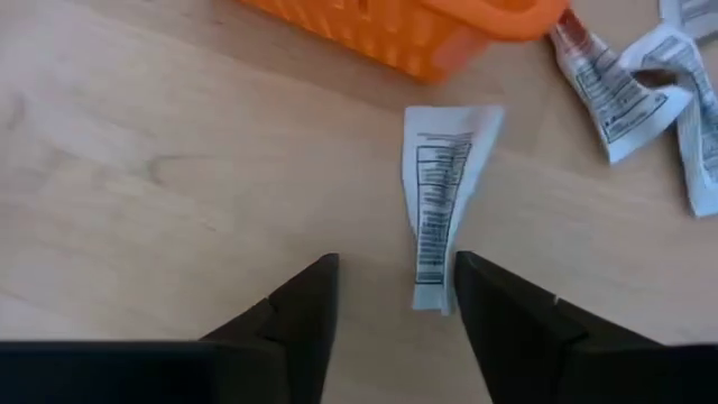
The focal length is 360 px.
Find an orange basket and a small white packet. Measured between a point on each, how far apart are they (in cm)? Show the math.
Orange basket: pixel (422, 35), depth ~ 8.3 cm
Small white packet: pixel (450, 134), depth ~ 11.3 cm
Gap across the image ~ 2.2 cm
Depth gap = 11.3 - 8.3 = 3.0 cm
Straight-line distance = sqrt(gap across the image**2 + depth gap**2) = sqrt(2.2**2 + 3.0**2) = 3.7 cm
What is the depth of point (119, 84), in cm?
11.7
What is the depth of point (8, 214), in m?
0.114
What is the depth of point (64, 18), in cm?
12.0
